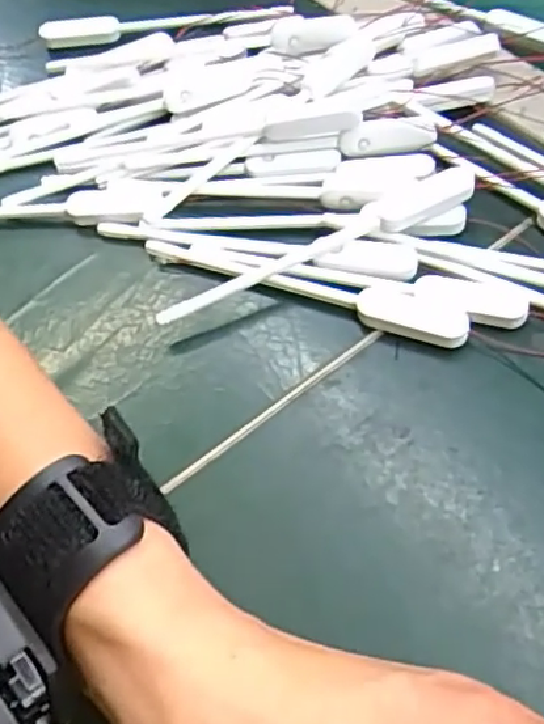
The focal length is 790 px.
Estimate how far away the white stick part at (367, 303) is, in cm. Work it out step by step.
Edges: (153, 240), (470, 332)
Physical size ≈ 13.9 cm
Size in the image = sqrt((470 - 153)^2 + (332 - 240)^2) = 330 px
Depth = focal length * physical size / size in the image = 790 * 13.9 / 330 = 33.3 cm
